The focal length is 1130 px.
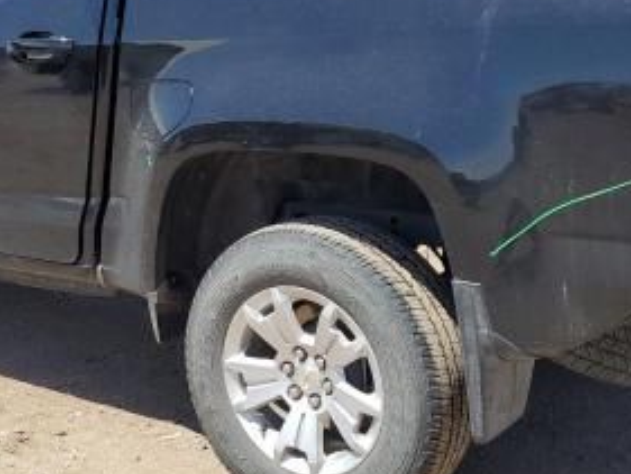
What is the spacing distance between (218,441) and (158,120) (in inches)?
37.4

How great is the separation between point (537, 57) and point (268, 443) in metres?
1.34

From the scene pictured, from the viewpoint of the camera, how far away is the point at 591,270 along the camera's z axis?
2.66 meters

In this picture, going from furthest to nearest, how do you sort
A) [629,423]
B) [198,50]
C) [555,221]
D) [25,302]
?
[25,302] → [629,423] → [198,50] → [555,221]

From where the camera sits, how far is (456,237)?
2815 millimetres

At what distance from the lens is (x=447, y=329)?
295cm

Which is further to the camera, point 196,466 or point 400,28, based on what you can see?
point 196,466

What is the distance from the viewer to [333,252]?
303 centimetres

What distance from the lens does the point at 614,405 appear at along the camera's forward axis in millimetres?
4163

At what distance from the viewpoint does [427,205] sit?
322cm

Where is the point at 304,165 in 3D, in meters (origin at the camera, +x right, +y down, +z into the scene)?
(-0.03, -0.21, 3.35)

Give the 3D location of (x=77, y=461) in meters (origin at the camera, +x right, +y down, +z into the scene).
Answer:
(-0.76, 0.72, 3.62)

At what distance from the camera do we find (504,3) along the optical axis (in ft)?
8.69

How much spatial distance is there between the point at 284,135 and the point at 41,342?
83.9 inches

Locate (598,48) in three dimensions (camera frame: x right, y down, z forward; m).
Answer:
(0.63, -0.42, 2.55)

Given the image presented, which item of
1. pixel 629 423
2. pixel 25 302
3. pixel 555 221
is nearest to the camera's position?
pixel 555 221

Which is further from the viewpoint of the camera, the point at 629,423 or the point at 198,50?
the point at 629,423

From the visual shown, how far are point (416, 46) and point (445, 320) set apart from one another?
71 cm

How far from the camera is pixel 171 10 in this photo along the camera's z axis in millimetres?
3212

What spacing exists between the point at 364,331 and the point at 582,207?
676 mm

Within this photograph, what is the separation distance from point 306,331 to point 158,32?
3.14 ft

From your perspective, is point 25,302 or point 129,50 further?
point 25,302

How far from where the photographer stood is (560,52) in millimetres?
2589
